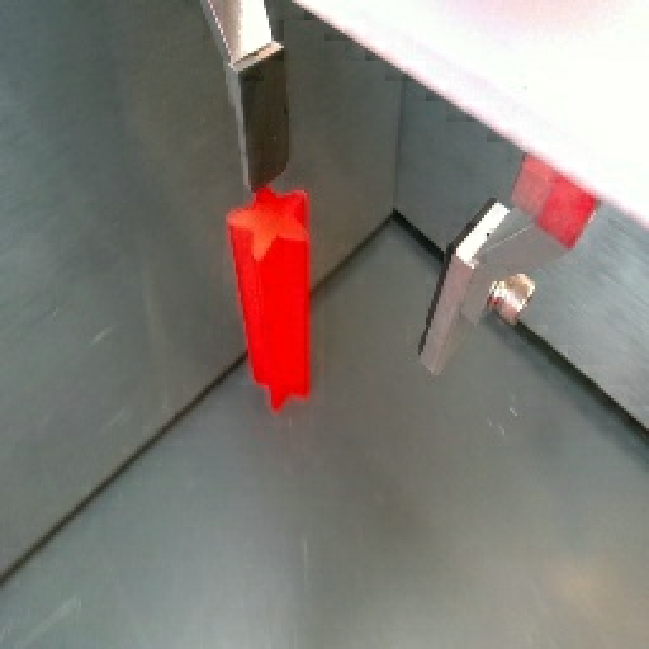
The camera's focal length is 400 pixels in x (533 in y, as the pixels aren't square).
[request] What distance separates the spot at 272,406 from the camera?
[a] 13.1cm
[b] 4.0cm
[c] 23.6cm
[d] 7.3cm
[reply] [c] 23.6cm
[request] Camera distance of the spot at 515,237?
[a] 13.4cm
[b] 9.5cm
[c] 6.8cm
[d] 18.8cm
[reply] [b] 9.5cm
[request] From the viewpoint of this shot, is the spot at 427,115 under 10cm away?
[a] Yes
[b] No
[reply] [b] No
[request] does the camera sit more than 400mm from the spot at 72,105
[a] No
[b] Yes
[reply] [a] No
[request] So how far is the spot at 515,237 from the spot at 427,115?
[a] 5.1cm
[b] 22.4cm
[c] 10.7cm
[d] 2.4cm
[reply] [b] 22.4cm
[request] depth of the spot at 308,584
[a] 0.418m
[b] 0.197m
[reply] [b] 0.197m
